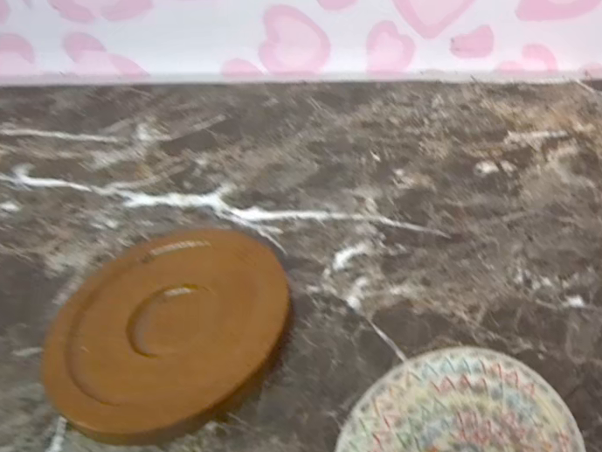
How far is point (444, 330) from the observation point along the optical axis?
29.9 centimetres

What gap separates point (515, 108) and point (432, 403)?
22.5 centimetres

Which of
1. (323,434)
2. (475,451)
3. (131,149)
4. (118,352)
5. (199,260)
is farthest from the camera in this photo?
(131,149)

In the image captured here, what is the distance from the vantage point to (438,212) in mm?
353

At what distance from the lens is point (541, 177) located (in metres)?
0.35

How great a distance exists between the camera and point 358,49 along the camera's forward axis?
0.48 meters

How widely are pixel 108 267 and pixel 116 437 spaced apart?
94 millimetres

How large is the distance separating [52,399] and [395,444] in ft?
0.49

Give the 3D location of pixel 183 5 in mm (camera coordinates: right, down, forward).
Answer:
(-85, -161, 491)

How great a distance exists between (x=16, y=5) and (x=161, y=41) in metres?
0.10

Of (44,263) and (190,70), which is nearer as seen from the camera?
(44,263)

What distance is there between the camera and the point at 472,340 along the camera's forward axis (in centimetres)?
29.1

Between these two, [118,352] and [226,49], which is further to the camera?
[226,49]

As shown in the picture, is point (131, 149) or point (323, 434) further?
point (131, 149)

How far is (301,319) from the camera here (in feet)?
1.06

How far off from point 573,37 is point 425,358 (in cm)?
30.2

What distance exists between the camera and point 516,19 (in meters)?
0.44

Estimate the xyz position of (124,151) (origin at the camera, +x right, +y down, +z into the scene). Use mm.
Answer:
(-109, -49, 443)

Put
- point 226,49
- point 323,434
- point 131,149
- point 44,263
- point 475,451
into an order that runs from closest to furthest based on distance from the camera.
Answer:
point 475,451 < point 323,434 < point 44,263 < point 131,149 < point 226,49

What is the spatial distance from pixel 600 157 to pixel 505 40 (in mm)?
144

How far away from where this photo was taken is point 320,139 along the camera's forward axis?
41.7 centimetres

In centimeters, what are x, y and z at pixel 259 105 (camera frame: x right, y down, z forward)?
(-2.6, -8.4, 45.5)

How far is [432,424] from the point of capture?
0.862 feet
